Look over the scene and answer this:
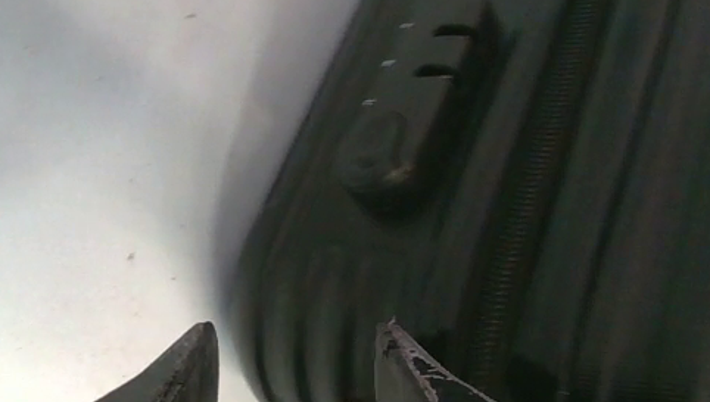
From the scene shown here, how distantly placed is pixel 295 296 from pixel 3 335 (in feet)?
0.284

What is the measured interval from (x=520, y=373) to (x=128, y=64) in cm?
14.9

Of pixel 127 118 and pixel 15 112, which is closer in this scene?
pixel 15 112

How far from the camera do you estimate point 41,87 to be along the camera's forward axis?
0.587 feet

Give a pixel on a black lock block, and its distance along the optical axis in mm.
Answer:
[405,111], 193 mm

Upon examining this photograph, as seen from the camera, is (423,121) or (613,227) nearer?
(613,227)

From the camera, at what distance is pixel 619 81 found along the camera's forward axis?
17.7 centimetres

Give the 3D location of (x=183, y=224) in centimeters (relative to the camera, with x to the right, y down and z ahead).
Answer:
(-6.1, 0.8, 22.2)

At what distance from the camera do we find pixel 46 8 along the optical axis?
179 millimetres

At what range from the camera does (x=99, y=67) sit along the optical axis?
19.3 cm

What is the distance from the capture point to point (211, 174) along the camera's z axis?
23.0 cm

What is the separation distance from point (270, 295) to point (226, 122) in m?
0.071

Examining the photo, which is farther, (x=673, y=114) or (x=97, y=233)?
(x=97, y=233)

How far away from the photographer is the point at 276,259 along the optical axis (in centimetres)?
20.8

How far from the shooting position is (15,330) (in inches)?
6.88

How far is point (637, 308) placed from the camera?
0.477 feet

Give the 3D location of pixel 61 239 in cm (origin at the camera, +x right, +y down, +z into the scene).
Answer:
(-9.0, 1.1, 18.5)

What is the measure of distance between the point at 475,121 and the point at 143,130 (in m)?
0.106
